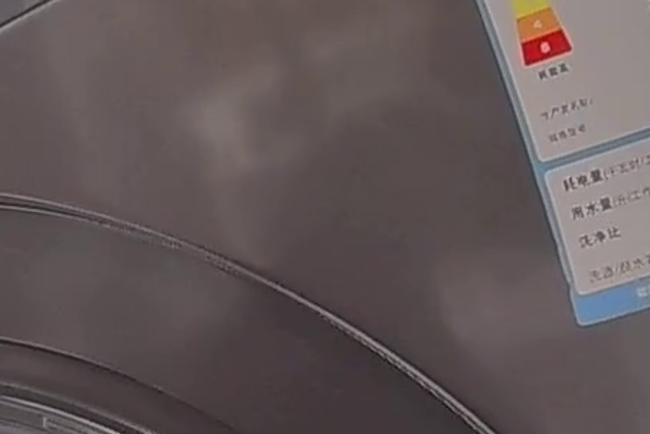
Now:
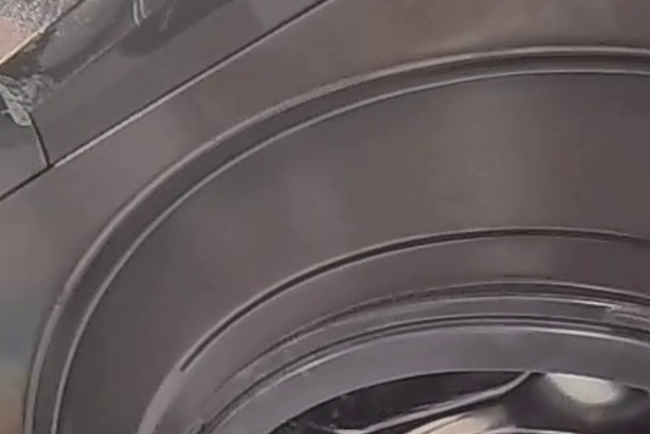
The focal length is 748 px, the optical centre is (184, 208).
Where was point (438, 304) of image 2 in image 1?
out of view
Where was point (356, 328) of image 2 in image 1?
out of view
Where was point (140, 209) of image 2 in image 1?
out of view
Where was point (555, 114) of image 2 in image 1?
out of view
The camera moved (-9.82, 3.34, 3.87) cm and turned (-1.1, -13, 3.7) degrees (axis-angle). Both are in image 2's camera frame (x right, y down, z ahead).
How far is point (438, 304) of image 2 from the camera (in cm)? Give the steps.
Same point in image 1: out of view, so can't triangulate
Depth by eye ≈ 21.1 cm
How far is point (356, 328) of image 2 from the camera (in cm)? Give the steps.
Same point in image 1: out of view, so can't triangulate
Depth by eye ≈ 22.7 cm
